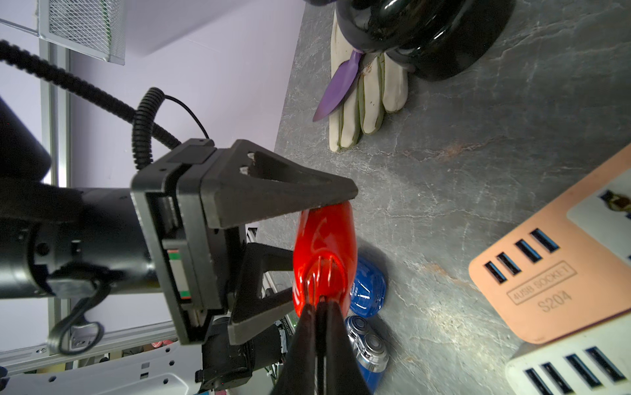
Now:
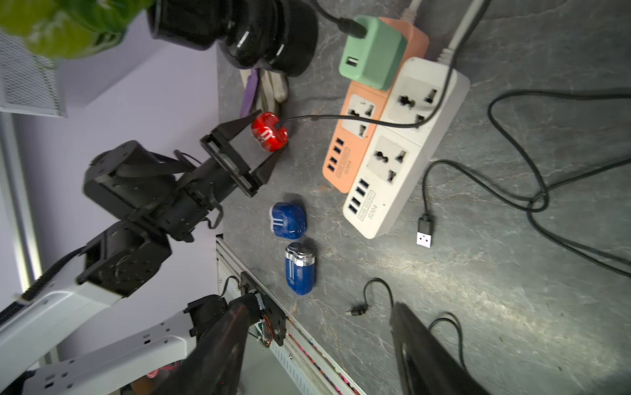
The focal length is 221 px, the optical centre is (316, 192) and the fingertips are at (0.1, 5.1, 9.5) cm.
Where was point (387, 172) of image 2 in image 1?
out of view
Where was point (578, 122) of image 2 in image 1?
out of view
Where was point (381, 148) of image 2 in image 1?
out of view
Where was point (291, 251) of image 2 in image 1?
[354, 335]
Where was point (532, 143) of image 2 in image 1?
out of view
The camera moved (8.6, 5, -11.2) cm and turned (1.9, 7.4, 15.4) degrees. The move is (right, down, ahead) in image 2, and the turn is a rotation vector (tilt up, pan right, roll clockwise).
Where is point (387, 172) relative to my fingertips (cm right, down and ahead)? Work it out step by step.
Match in image 1: out of view, so can't triangulate
Depth by eye ≈ 20.8 cm
Right of the camera ≈ 6.6 cm
Down from the camera ≈ -1.7 cm
From the fingertips = (right, down, depth) - fingertips = (6.6, -1.7, 20.8) - (0.1, 5.1, 9.5) = (6.5, -6.8, 11.3) cm
Between the fingers? no
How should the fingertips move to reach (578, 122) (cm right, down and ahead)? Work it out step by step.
Match in image 1: out of view, so can't triangulate
Depth by eye ≈ 13.9 cm
Right of the camera ≈ 16.5 cm
Down from the camera ≈ -4.1 cm
From the fingertips = (right, down, depth) - fingertips = (16.5, -4.1, 13.9) - (0.1, 5.1, 9.5) = (16.4, -9.2, 4.4) cm
Between the fingers? no
